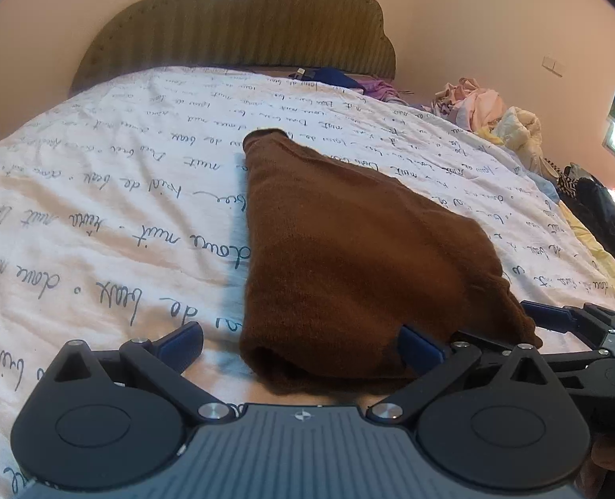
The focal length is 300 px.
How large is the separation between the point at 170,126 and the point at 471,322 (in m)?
0.408

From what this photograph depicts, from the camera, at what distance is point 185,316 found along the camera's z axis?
15.9 centimetres

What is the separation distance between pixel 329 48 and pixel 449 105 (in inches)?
32.36

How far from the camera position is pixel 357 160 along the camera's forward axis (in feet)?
1.312

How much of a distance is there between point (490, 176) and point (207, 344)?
59.6 centimetres

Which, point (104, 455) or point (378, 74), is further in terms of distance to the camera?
point (378, 74)

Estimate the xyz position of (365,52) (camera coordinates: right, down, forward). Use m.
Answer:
(0.391, -1.312, 1.628)

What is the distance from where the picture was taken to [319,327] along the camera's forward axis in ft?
0.468

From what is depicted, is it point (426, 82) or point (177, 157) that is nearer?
point (177, 157)

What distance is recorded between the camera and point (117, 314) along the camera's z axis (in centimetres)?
14.6

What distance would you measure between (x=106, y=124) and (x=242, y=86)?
31.0 cm

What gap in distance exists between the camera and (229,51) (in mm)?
1005

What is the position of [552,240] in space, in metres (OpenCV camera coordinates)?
(0.393, -0.017, 0.354)

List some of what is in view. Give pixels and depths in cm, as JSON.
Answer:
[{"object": "brown garment", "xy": [345, 260], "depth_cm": 16.5}, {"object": "headboard", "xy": [234, 34], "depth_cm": 96.5}, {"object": "bed", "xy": [108, 197], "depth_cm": 21.9}]

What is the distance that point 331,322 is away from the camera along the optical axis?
0.145 m

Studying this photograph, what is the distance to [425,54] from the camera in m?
1.821

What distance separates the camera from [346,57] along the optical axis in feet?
5.035

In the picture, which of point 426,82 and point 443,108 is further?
point 426,82
